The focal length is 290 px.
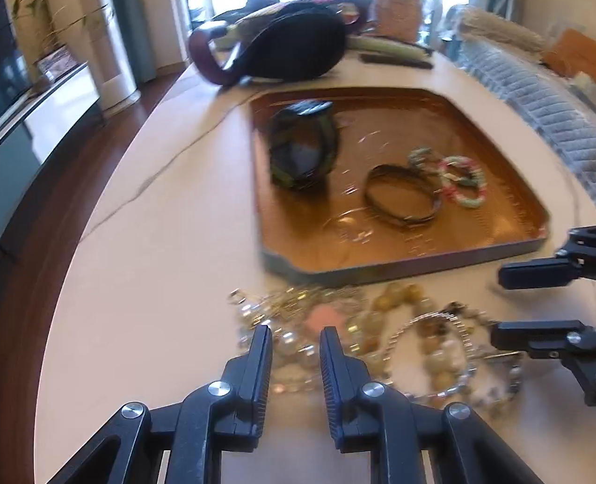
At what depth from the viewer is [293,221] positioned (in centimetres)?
19.8

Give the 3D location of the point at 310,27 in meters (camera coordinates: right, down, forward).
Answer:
(0.017, -0.263, 0.280)

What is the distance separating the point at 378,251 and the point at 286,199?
0.255 ft

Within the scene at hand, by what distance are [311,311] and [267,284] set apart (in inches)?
1.36

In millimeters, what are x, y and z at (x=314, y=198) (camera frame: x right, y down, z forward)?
(12, -32, 213)

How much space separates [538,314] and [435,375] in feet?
0.335

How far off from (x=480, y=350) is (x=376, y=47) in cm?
59.0

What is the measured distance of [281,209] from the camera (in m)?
0.207

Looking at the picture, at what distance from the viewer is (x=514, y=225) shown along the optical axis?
197 millimetres

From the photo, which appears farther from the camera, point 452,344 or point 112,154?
point 112,154

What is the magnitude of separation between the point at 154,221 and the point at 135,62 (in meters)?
1.958

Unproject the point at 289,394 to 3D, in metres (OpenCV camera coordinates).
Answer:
(-0.004, 0.076, 0.130)

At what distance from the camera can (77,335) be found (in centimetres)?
14.6

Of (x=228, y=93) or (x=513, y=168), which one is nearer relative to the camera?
(x=513, y=168)

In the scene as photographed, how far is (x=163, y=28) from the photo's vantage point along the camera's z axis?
139.3cm

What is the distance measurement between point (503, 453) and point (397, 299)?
0.114 meters

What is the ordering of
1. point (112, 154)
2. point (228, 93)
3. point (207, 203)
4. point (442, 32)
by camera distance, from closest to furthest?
point (207, 203) < point (228, 93) < point (112, 154) < point (442, 32)

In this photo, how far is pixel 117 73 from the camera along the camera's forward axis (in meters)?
1.197

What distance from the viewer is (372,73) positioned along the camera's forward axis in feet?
1.318

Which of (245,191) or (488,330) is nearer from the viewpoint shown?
(488,330)

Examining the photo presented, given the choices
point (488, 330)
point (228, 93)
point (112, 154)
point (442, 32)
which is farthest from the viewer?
point (442, 32)

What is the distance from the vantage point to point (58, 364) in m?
0.131

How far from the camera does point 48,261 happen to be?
0.685 m
